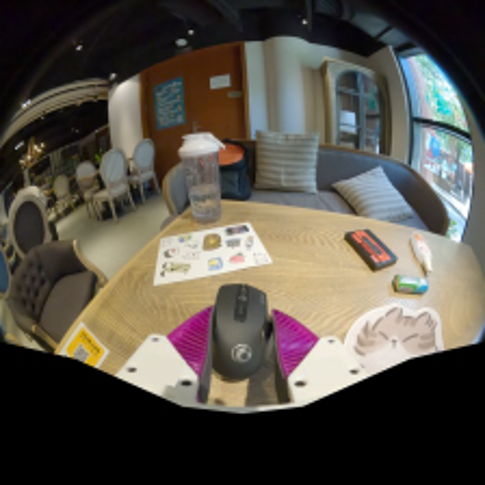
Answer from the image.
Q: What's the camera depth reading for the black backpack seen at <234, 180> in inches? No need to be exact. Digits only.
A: 44
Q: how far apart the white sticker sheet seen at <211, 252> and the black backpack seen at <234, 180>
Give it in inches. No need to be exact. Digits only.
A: 33
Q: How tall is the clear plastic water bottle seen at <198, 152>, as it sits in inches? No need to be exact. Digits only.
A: 8
